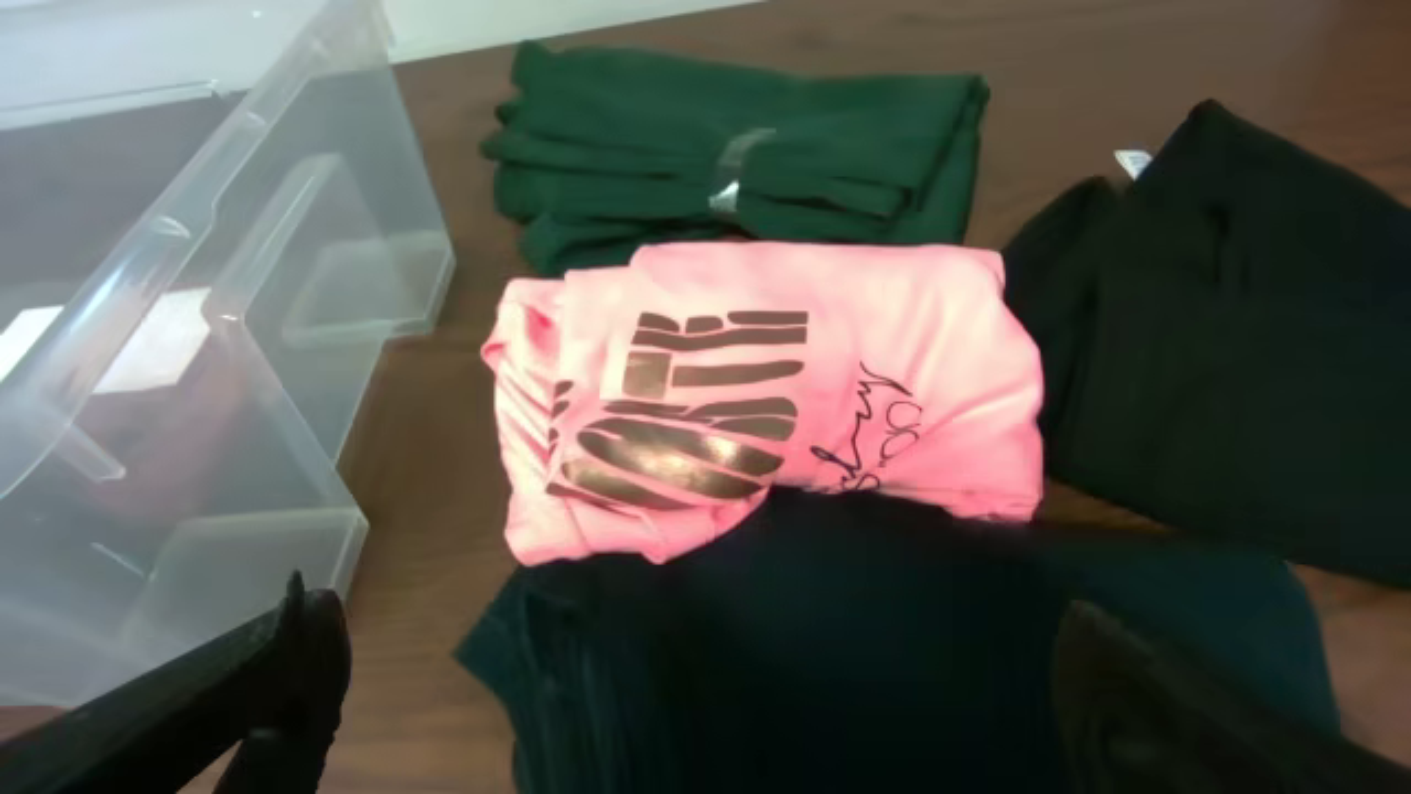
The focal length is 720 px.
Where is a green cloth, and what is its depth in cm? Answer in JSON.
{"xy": [625, 120], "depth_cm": 37.2}
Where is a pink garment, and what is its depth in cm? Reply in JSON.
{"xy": [728, 367], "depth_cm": 24.5}
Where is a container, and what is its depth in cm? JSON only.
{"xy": [228, 250], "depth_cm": 19.9}
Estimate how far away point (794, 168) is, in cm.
32.7
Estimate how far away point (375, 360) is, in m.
0.33
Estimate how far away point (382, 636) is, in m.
0.24
